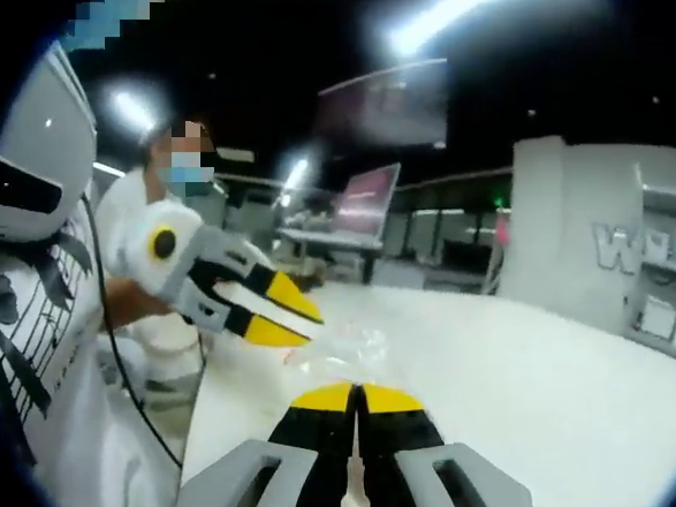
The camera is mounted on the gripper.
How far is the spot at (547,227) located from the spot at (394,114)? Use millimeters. 2652
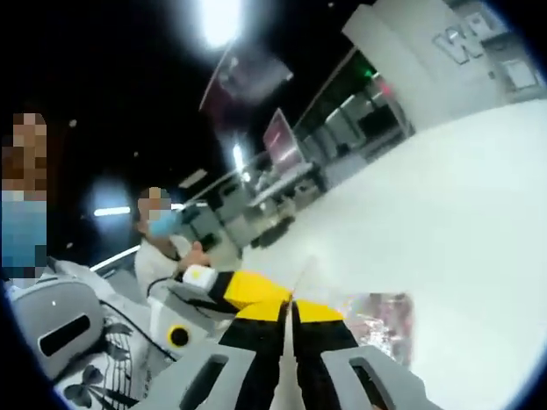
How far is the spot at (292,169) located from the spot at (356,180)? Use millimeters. 272
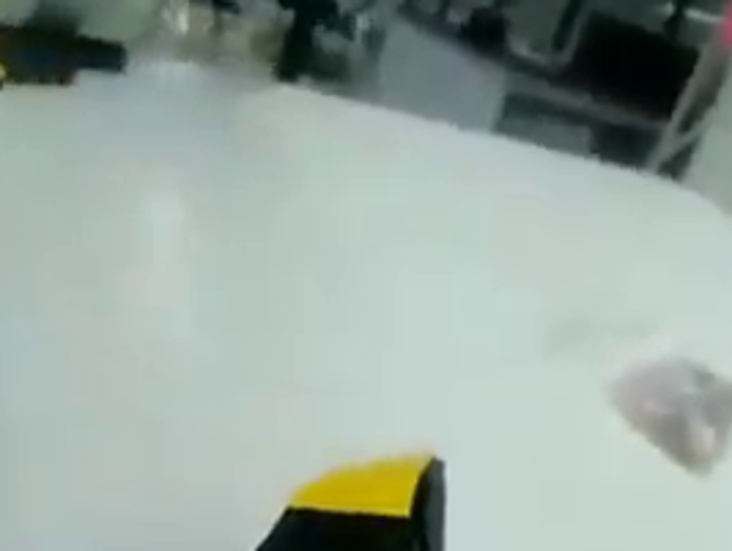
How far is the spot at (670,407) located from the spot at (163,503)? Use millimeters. 267
